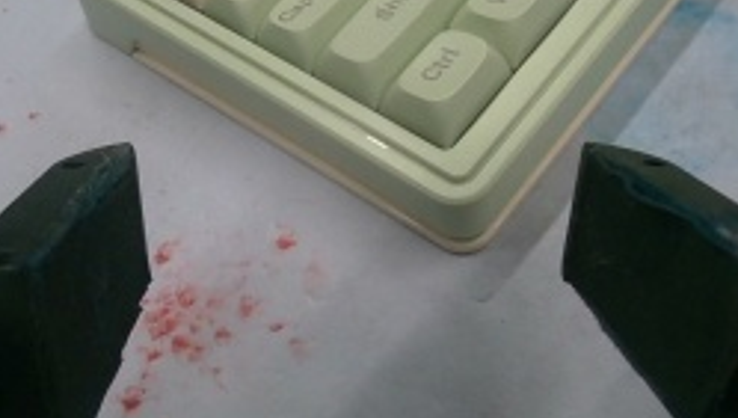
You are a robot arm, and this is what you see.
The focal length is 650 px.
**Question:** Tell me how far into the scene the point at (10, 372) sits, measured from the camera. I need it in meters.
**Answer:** 0.072m

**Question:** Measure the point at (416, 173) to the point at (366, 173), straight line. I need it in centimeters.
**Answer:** 1.6cm

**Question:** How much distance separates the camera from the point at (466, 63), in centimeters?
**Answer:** 13.0cm

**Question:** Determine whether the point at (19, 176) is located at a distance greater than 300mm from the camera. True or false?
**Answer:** false

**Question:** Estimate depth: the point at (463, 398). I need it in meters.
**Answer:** 0.127m

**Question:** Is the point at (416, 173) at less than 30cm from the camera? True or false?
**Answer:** true

